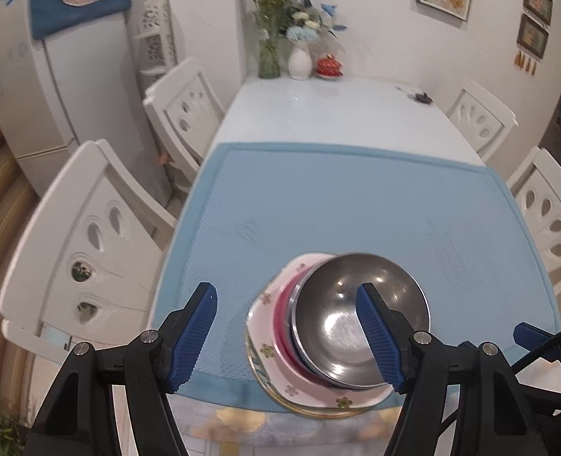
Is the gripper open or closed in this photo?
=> It is open.
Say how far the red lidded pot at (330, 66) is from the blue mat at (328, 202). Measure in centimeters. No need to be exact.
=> Estimated: 71 cm.
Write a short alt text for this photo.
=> A robot gripper reaches toward a stack of bowls and plates on a dining table with a blue cover and white chairs around it.
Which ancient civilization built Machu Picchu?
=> Machu Picchu was built by the Inca in the 15th century.
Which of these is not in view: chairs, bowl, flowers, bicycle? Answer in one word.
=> Bicycle
